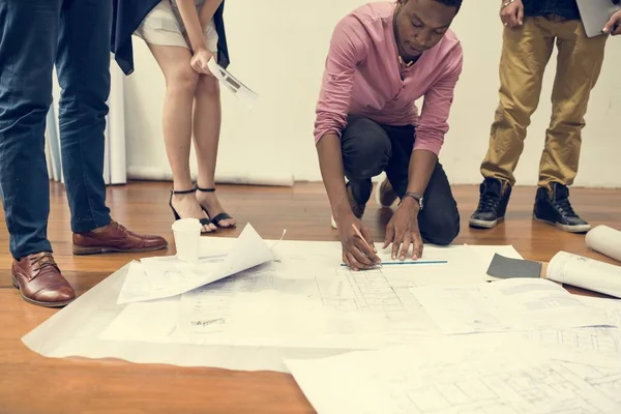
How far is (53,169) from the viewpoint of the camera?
97.8 inches

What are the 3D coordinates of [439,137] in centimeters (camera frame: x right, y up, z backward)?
(33, 18, -161)

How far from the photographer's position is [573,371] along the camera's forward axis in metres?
0.90

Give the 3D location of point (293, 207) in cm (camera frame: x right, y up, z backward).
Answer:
(-6, 0, -212)

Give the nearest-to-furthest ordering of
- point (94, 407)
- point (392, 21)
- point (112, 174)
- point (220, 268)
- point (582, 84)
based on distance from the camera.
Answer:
point (94, 407) → point (220, 268) → point (392, 21) → point (582, 84) → point (112, 174)

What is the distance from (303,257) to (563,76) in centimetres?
101

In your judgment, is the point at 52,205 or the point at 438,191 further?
the point at 52,205

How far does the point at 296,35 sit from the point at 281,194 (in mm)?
632

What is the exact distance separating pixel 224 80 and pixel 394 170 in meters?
0.60

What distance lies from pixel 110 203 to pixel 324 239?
32.1 inches

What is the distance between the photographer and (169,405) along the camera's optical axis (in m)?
0.85

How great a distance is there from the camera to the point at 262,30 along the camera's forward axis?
8.09 feet

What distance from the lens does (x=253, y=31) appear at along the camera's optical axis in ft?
8.08

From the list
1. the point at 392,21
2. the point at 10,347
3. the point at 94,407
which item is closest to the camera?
the point at 94,407

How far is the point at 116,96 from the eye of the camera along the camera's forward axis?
7.82ft

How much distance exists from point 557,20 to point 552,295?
96 centimetres

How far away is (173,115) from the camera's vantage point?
1.68 m

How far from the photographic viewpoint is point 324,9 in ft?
8.05

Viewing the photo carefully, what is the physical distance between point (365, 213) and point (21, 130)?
3.74 ft

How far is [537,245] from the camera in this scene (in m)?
1.71

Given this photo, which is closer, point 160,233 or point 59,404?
point 59,404

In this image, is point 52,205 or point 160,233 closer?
point 160,233

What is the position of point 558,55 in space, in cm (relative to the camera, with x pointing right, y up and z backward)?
(74, 45, -191)
